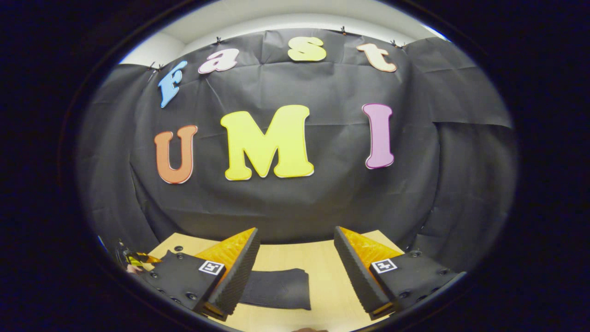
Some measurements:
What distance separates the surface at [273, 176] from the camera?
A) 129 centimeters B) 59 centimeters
B)
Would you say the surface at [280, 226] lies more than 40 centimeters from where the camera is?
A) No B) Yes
B)
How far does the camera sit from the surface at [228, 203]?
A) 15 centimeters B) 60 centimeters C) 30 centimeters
B)
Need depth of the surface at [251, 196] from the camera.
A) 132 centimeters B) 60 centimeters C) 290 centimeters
B)
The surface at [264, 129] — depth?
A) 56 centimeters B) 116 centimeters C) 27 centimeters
A)
